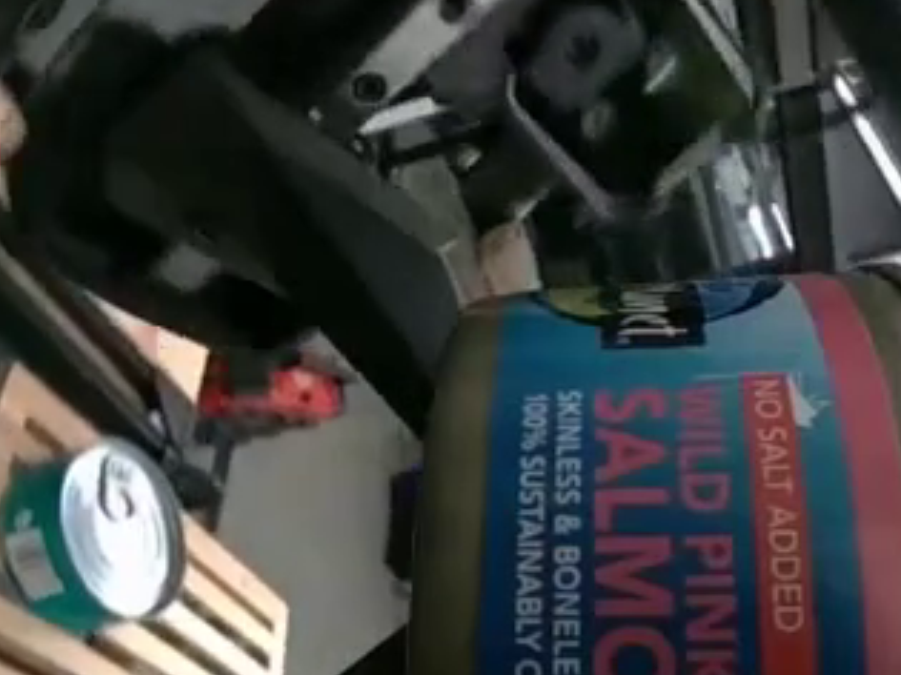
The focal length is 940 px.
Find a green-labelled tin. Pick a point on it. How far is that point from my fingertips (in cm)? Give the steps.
Where the fingertips would meet: at (682, 632), depth ~ 10.9 cm
Green-labelled tin: at (90, 513), depth ~ 40.9 cm
Forward = object depth - fingertip depth = 40.9 - 10.9 = 30.0 cm
Right of the fingertips ~ -23.2 cm
Down from the fingertips ~ -0.1 cm
Total distance = sqrt(forward**2 + right**2 + down**2) = sqrt(30.0**2 + (-23.2)**2 + (-0.1)**2) = 37.9 cm
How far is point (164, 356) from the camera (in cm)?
87.2
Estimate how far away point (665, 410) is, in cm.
7.7
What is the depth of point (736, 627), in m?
0.068
